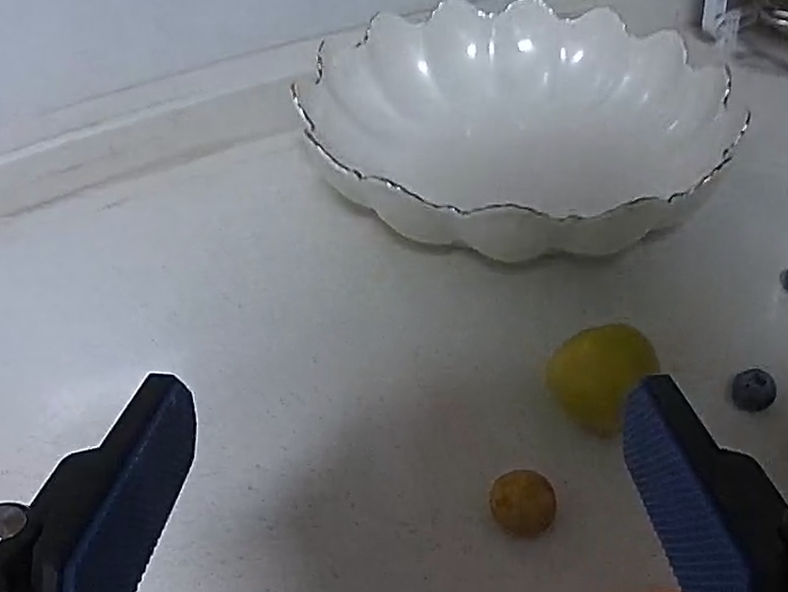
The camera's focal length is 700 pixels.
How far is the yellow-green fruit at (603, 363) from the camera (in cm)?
30.6
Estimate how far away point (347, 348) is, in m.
0.350
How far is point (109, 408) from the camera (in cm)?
31.9
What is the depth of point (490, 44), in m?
0.538
